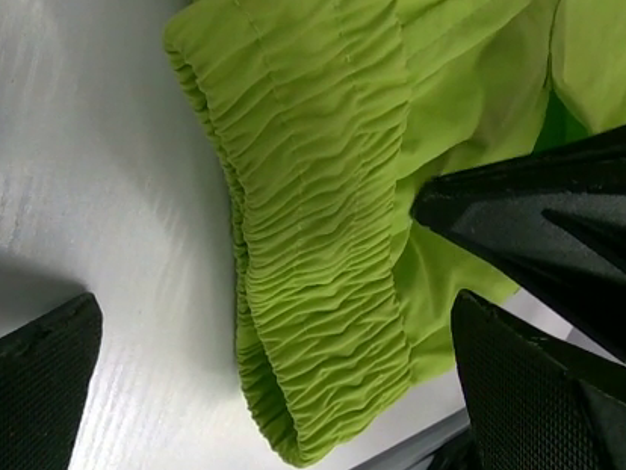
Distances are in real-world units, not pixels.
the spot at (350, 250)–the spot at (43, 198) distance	2.8 inches
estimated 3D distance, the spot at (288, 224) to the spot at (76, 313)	2.1 inches
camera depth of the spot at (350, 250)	5.6 inches
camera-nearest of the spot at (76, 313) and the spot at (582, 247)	the spot at (76, 313)
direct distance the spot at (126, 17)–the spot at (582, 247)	4.9 inches
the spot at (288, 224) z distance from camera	4.6 inches
